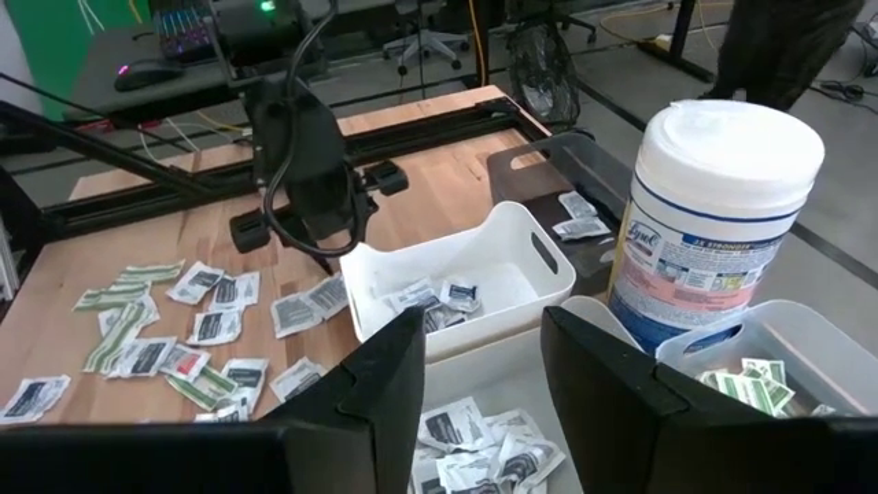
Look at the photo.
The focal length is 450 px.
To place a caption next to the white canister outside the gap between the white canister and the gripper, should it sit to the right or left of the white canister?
Right
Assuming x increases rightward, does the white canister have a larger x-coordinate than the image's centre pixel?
Yes
